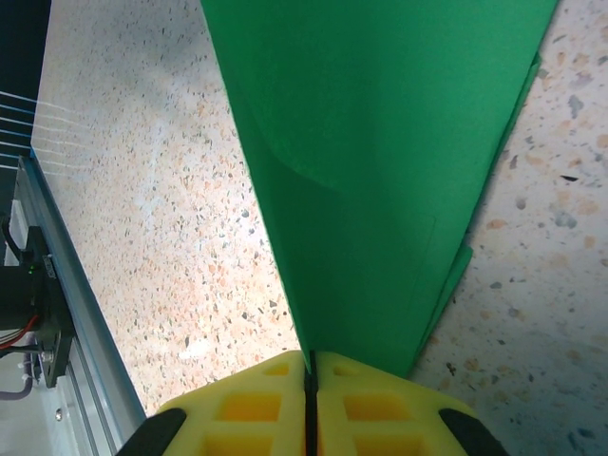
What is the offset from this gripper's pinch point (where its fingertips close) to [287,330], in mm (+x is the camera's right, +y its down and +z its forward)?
(-8, -1, 35)

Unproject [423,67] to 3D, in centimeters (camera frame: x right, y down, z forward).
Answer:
(2.9, -4.1, 9.2)

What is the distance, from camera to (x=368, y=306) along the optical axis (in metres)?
0.098

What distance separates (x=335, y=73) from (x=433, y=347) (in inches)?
3.14

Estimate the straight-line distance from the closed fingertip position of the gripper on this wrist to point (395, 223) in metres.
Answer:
0.043

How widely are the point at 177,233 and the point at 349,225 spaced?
4.56 inches

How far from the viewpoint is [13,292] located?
342 mm

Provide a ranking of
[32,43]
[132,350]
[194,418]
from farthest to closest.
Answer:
1. [32,43]
2. [132,350]
3. [194,418]

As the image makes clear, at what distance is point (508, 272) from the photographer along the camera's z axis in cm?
8.0

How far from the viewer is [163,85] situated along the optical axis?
8.29 inches

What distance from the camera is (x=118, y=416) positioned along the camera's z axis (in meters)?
0.238

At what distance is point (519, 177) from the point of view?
0.260 ft

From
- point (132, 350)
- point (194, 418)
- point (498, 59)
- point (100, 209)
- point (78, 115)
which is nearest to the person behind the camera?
point (194, 418)

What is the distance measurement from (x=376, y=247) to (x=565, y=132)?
0.048 metres

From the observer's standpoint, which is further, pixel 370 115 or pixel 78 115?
pixel 78 115

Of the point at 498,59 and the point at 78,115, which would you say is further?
the point at 78,115

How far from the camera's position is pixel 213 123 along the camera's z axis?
0.556 ft

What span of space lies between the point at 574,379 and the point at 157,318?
0.611 ft

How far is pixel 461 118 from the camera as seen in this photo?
87 mm

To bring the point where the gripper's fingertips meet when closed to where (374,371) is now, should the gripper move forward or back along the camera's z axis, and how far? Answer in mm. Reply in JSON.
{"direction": "back", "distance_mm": 17}

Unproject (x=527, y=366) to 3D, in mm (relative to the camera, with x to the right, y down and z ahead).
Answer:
(46, 28, 76)

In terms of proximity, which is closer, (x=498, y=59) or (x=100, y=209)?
(x=498, y=59)

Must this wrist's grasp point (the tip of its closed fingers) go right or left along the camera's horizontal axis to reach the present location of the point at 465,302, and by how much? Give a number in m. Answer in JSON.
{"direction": "right", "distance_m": 0.036}

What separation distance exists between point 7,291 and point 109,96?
8.25 inches

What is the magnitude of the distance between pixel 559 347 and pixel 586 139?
4.1 cm

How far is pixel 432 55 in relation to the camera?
0.091 metres

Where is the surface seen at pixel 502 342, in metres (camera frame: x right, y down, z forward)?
(0.043, 0.024, 0.080)
